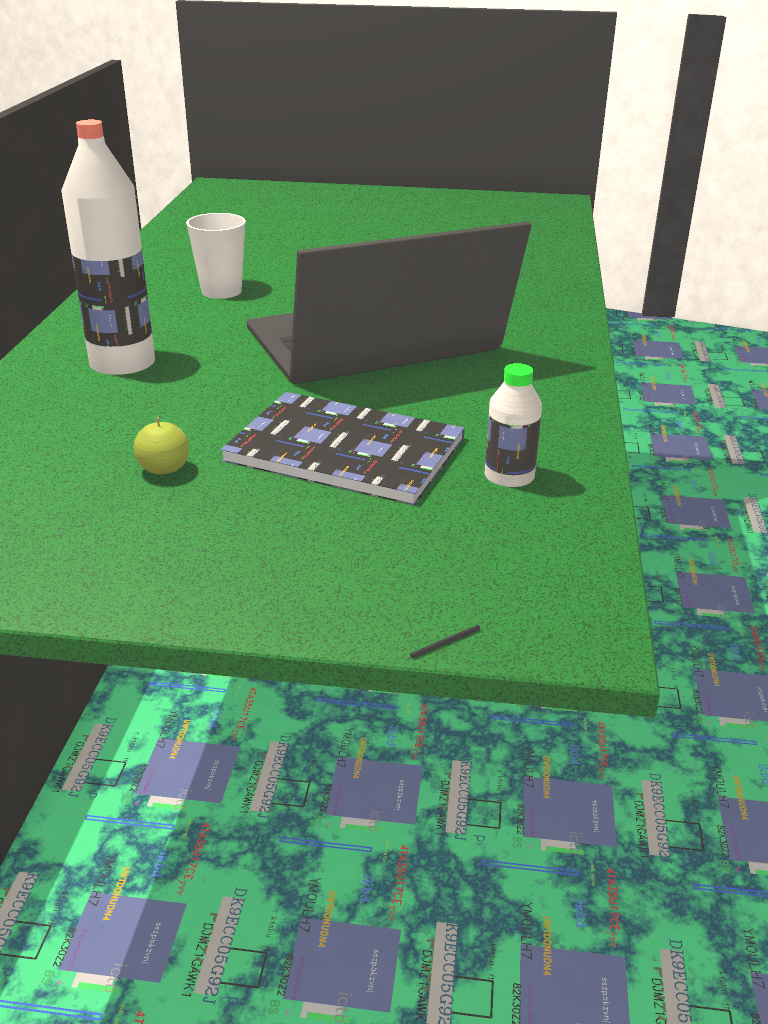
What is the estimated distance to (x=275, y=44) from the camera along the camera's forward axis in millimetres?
2019

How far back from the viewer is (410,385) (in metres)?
1.337

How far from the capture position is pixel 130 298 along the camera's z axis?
1.312m

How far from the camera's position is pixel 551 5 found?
363.9 centimetres

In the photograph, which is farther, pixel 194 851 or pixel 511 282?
pixel 194 851

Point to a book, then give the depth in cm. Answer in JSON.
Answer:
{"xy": [346, 447], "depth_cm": 116.5}

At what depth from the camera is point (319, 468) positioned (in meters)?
1.124

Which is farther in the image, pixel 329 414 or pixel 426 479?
pixel 329 414

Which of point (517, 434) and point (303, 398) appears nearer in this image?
point (517, 434)

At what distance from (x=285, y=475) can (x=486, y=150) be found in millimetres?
1208

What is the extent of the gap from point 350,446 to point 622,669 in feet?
1.425

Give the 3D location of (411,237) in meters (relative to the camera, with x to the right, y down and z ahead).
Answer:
(0.033, -0.334, 1.240)

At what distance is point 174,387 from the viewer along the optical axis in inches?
52.19

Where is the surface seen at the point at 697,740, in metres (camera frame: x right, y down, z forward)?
(0.648, 0.473, 2.110)

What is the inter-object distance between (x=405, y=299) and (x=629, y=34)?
2.817m

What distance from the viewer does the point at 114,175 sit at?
124.1cm

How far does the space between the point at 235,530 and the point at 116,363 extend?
421mm

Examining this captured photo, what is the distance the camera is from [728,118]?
142.18 inches
